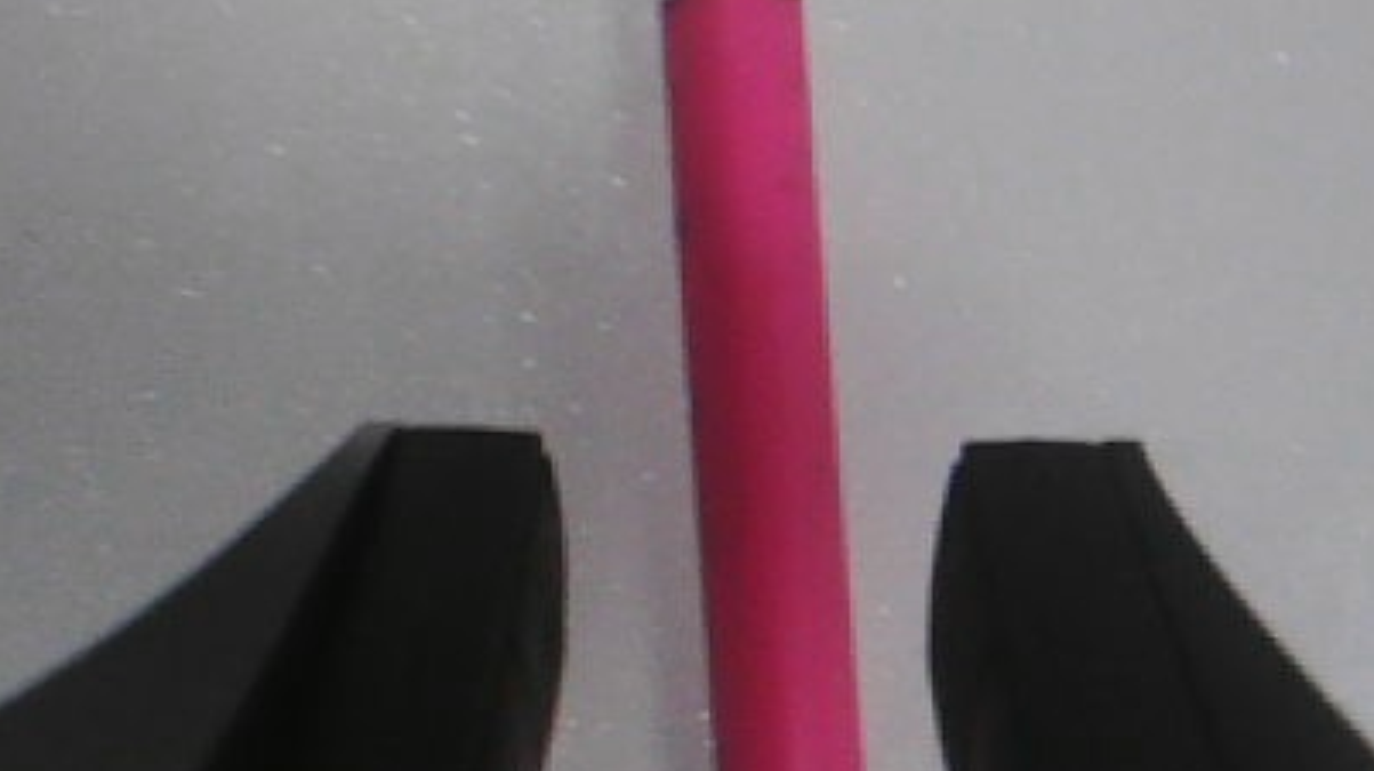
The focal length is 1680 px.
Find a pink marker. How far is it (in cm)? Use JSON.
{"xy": [738, 80], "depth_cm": 17.0}
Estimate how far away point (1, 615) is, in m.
0.180
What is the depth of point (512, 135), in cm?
18.8
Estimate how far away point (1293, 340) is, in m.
0.186
